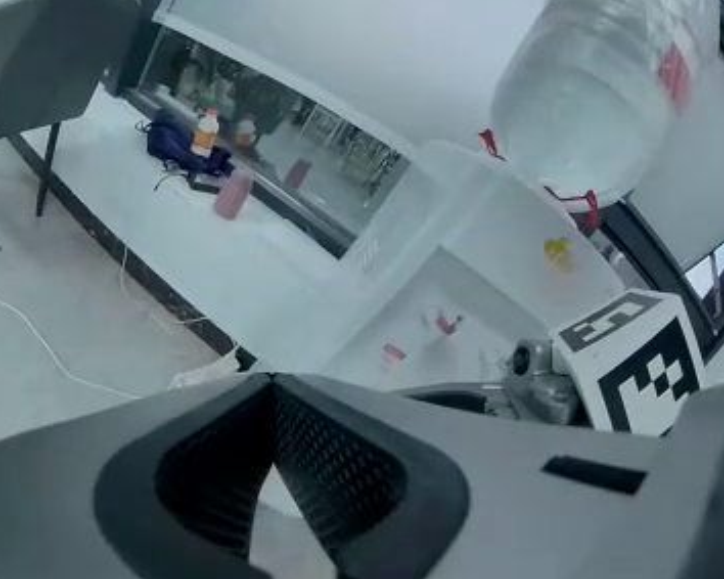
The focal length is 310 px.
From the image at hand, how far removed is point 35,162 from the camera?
734 millimetres

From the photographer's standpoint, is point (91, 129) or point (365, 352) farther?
point (91, 129)

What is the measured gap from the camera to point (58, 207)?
2.565 feet

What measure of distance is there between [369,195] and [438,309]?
0.76 m

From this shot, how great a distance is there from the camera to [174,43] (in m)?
0.85

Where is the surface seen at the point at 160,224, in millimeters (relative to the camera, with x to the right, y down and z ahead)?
(-585, -176, 763)

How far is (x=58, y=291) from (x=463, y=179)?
1.05 m

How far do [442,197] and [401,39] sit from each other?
80.0 centimetres

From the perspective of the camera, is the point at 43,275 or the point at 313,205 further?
the point at 313,205

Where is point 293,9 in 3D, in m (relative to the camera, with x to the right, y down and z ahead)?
(-0.177, -0.929, 0.754)

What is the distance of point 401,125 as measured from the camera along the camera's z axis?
91.0cm

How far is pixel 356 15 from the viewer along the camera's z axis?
2.471ft

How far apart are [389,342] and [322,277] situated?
474mm

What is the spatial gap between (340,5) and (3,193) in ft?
4.66

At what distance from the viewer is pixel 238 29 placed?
2.606 feet

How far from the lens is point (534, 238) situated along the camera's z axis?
0.33 meters

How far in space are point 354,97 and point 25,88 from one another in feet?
3.02

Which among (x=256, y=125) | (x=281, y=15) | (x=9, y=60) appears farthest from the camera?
(x=256, y=125)

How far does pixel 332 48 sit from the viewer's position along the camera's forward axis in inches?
31.90

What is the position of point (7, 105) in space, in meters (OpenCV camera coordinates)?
(-0.710, -0.348, 0.287)

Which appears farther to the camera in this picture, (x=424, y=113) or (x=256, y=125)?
(x=256, y=125)

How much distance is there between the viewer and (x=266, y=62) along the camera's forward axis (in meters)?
0.84

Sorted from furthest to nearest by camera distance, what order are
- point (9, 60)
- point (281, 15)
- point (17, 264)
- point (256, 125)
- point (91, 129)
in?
point (256, 125) > point (281, 15) > point (91, 129) > point (17, 264) > point (9, 60)
